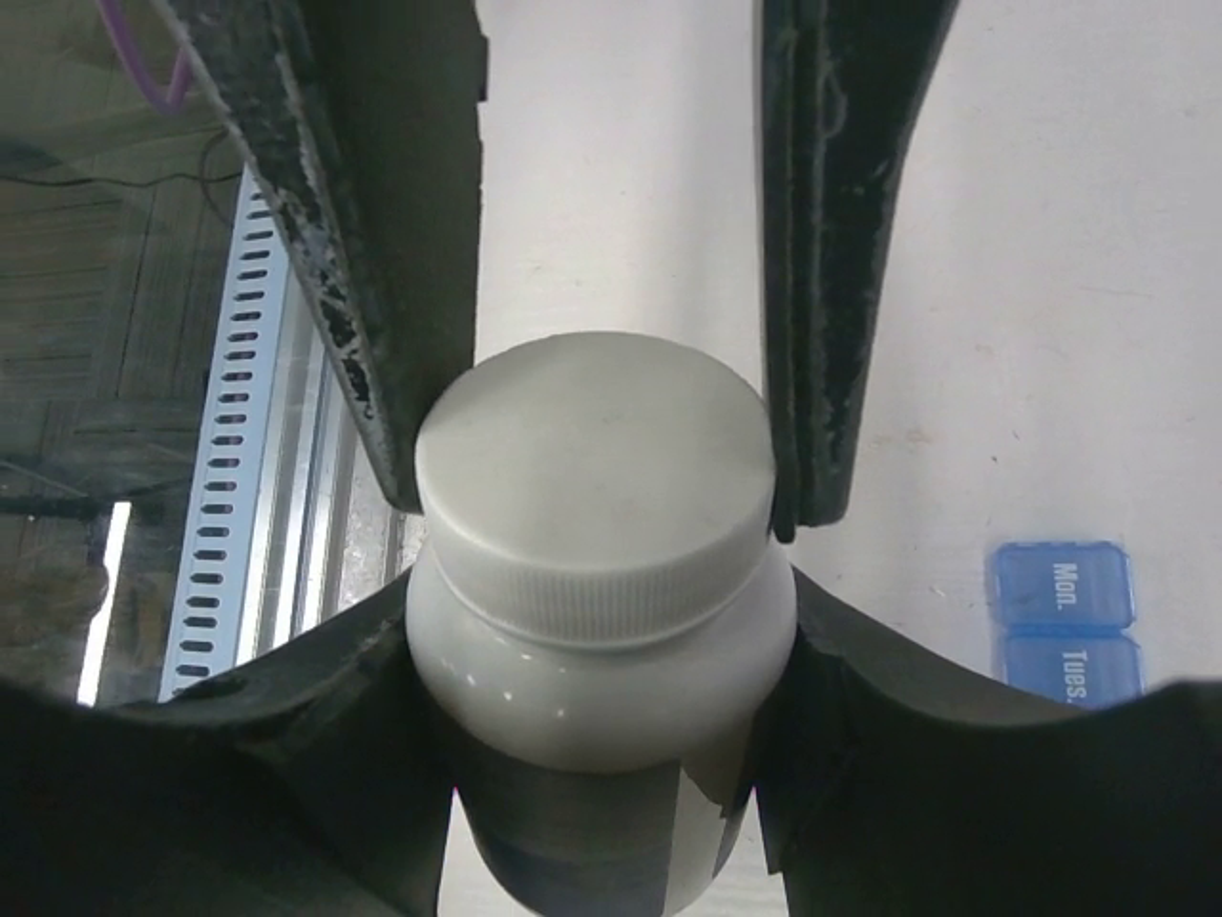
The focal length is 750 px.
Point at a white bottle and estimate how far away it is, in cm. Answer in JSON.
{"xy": [604, 619], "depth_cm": 7.1}
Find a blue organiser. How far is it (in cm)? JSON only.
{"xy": [1062, 593], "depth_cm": 23.9}
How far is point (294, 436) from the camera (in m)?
0.349
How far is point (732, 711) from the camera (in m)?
0.086
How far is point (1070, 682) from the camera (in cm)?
23.3
